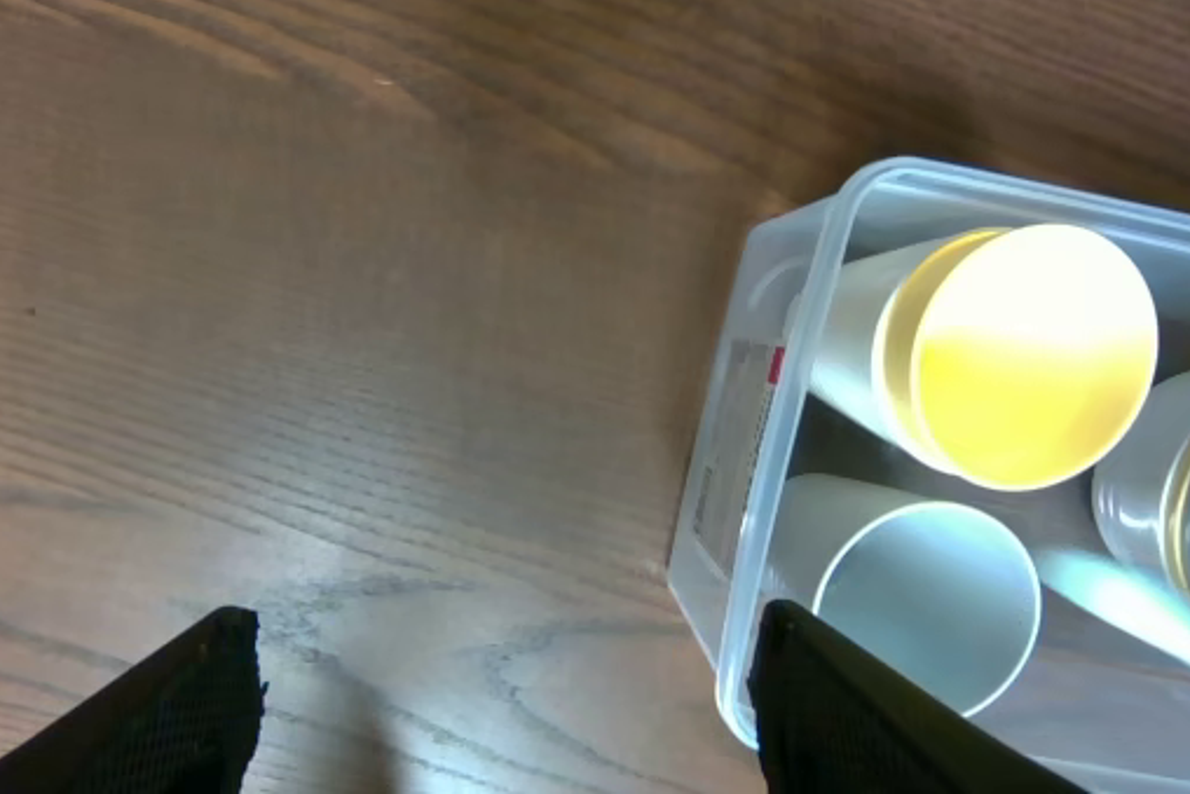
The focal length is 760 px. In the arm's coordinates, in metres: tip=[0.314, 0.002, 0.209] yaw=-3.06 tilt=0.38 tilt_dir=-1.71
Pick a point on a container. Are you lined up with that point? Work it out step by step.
Container: at (1106, 710)
Spot straight below the gripper: (443, 407)
Gap right in the image: about 0.311 m
Gap up in the image: about -0.144 m
Image right, in the arm's axes = (cos(yaw), sin(yaw)) = (cos(-3.06), sin(-3.06)) = (-0.997, -0.082)
Image up, in the arm's axes = (-sin(yaw), cos(yaw)) = (0.082, -0.997)
Move = gap right * image right + gap up * image up = 0.311 * (-0.997, -0.082) + (-0.144) * (0.082, -0.997) = (-0.322, 0.118) m
New position = tip + move = (0.314, 0.002) + (-0.322, 0.118) = (-0.008, 0.120) m
Length of the move = sqrt((-0.322)^2 + 0.118^2) = 0.343 m
Lined up (within 0.02 m)? 0.343 >= 0.02, so no
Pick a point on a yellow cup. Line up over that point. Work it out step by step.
Yellow cup: at (1017, 345)
Spot straight below the gripper: (443, 407)
Gap right in the image: about 0.172 m
Gap up in the image: about 0.032 m
Image right, in the arm's axes = (cos(yaw), sin(yaw)) = (cos(-3.06), sin(-3.06)) = (-0.997, -0.082)
Image up, in the arm's axes = (-sin(yaw), cos(yaw)) = (0.082, -0.997)
Move = gap right * image right + gap up * image up = 0.172 * (-0.997, -0.082) + 0.032 * (0.082, -0.997) = (-0.169, -0.046) m
New position = tip + move = (0.314, 0.002) + (-0.169, -0.046) = (0.145, -0.044) m
Length of the move = sqrt((-0.169)^2 + (-0.046)^2) = 0.175 m
Lined up before the move (within 0.02 m)? 0.175 >= 0.02, so no
